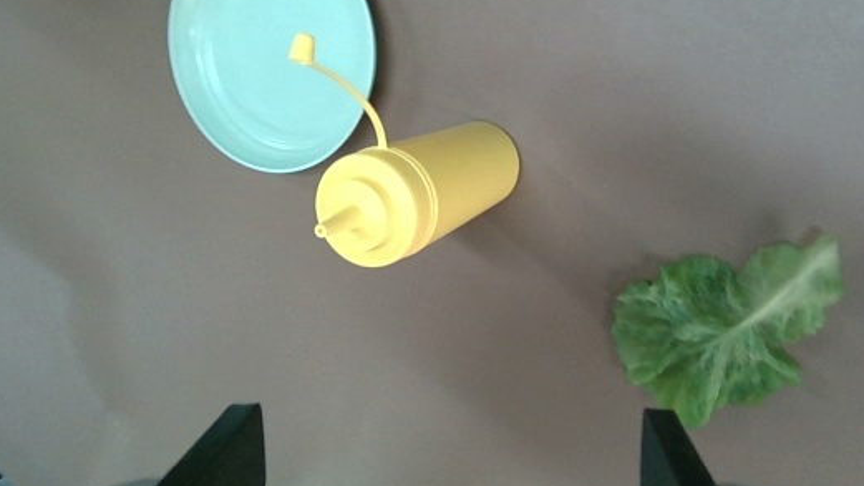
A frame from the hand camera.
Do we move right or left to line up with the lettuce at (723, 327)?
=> right
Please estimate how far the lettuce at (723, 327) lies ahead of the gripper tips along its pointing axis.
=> 25.8cm
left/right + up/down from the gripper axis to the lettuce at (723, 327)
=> right 16.2cm and down 6.3cm
